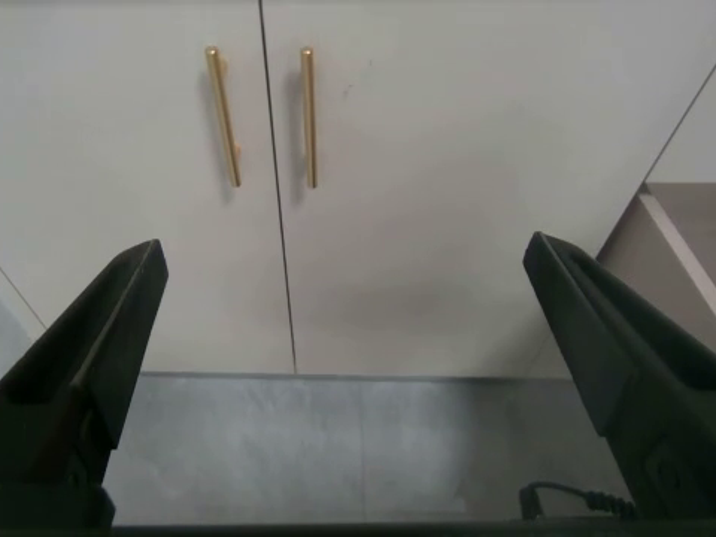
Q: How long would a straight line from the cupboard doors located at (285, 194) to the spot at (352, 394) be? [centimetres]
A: Roughly 51.3 centimetres.
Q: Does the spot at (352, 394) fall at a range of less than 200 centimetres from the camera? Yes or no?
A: Yes
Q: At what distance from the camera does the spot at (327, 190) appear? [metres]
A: Roughly 0.536 metres from the viewpoint.
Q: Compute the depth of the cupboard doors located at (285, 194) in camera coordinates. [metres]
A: Close to 0.537 metres.
